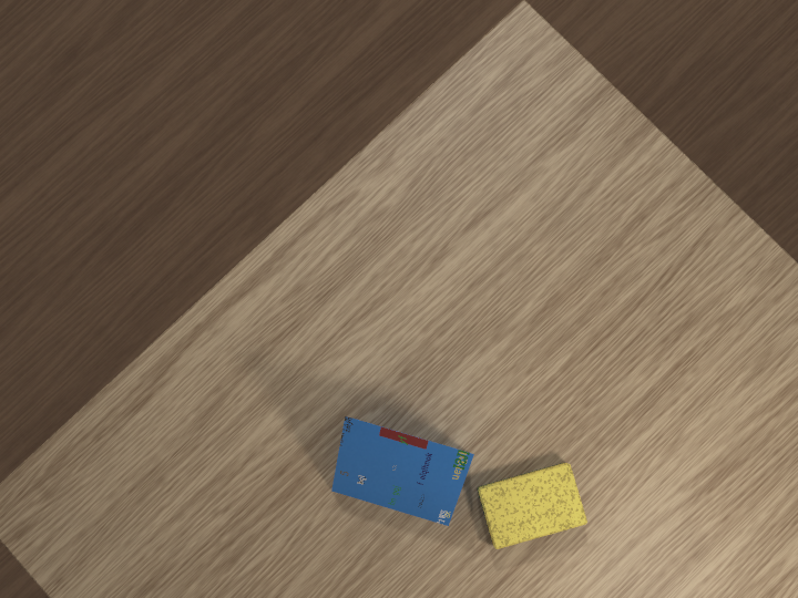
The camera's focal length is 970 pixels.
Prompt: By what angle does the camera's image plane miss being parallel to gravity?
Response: 82°

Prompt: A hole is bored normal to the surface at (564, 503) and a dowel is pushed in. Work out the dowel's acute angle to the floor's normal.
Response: 0°

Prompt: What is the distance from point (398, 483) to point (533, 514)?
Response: 6.0 in

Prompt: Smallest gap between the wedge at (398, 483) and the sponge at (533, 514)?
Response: 0.8 in

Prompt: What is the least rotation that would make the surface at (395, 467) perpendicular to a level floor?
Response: 37°

